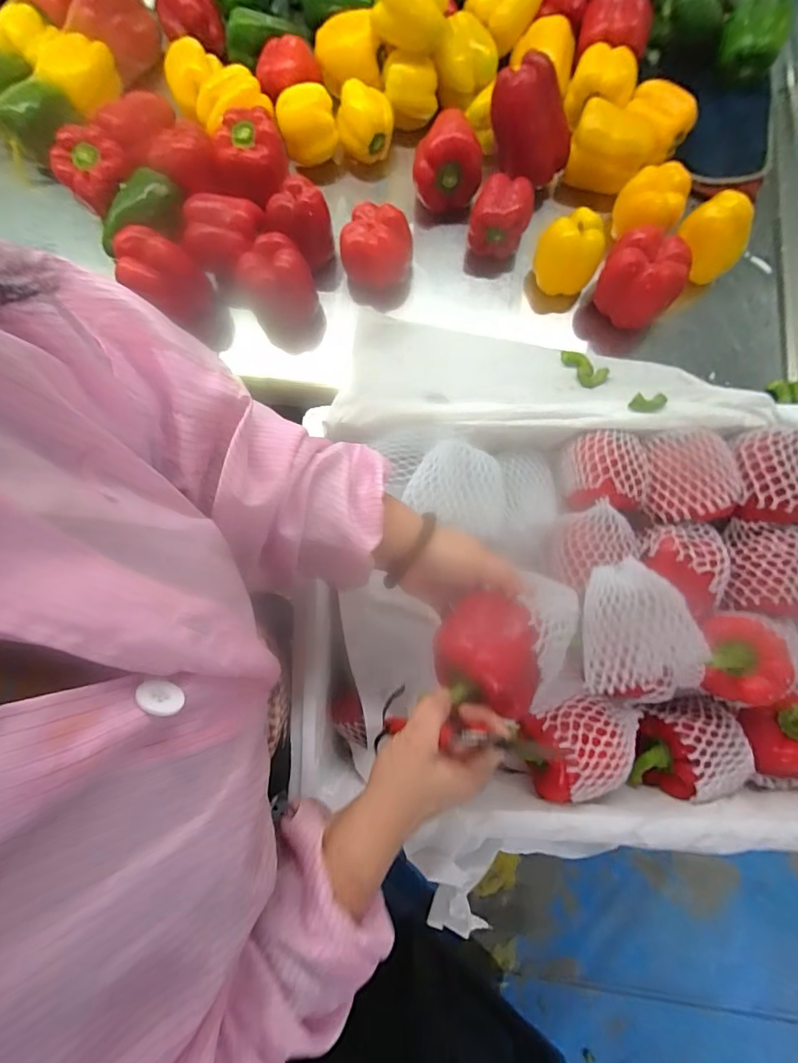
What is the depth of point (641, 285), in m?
0.529
